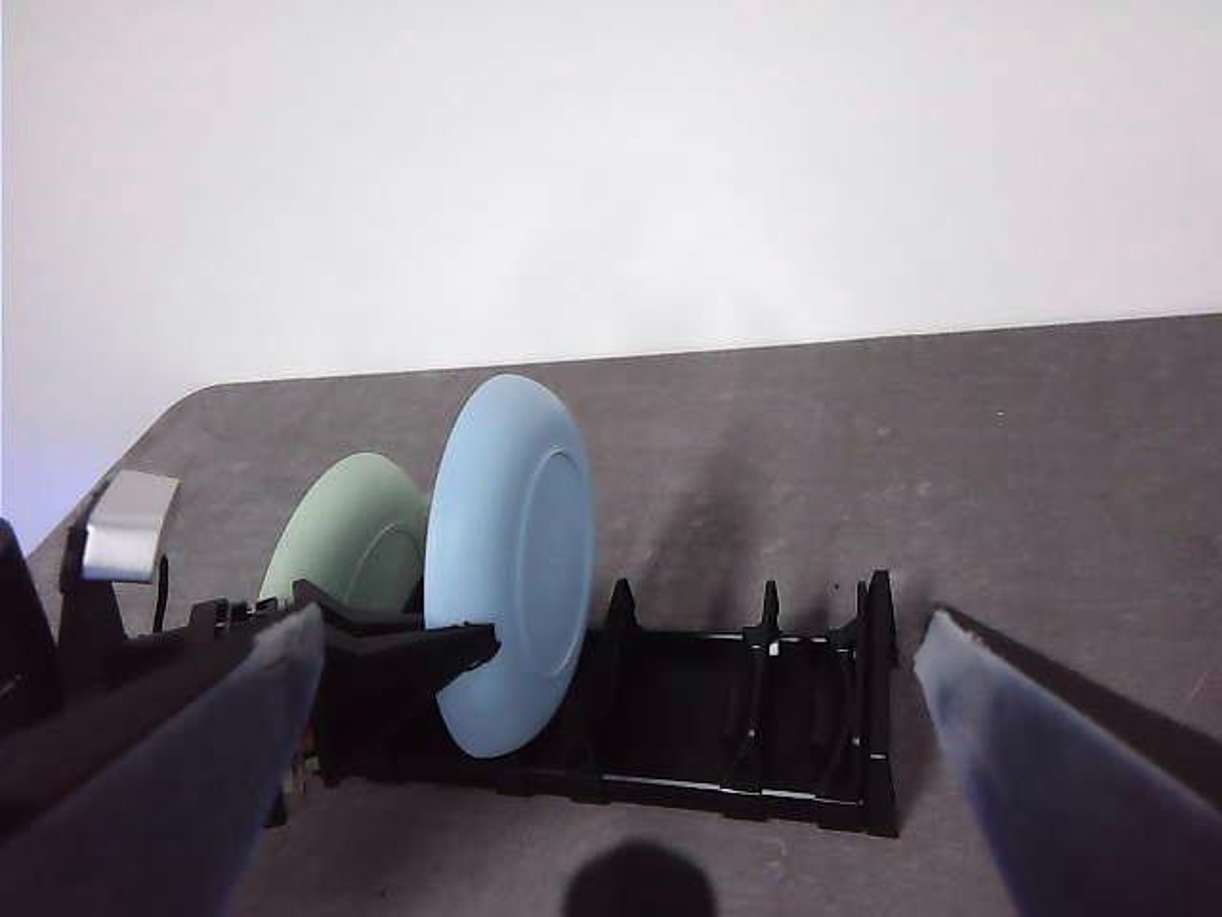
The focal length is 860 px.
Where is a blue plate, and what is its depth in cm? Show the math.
Location: (510, 520)
Edges: (495, 756), (522, 377)
Apparent span = √((522 - 495)² + (756 - 377)²) = 380 px
Physical span ≈ 20.0 cm
Distance from the camera = focal length · physical span / apparent span = 860 · 20.0 / 380 = 45.3 cm
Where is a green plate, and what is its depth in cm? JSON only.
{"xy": [354, 533], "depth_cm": 48.5}
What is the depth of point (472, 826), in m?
0.528
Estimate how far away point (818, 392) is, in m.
0.755
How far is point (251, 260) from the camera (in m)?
0.920
